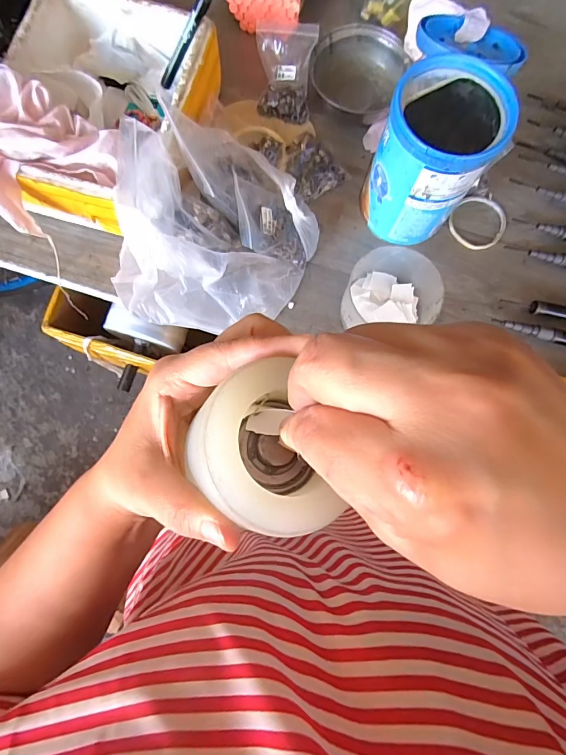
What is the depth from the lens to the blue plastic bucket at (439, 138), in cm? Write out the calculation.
Opposite edges: (471, 56), (407, 246)
Real size across the view ≈ 25.2 cm
Size in pixels = √((471 − 407)² + (246 − 56)²) = 200 px
Focal length ≈ 390 px
Distance from the camera = focal length × real size ÷ size in pixels = 390 × 25.2 ÷ 200 = 49.1 cm
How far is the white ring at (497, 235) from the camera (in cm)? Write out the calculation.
Opposite edges: (447, 223), (507, 223)
Real size across the view ≈ 8.7 cm
Size in pixels = 507 − 447 = 60 px
Distance from the camera = focal length × real size ÷ size in pixels = 390 × 8.7 ÷ 60 = 56.5 cm
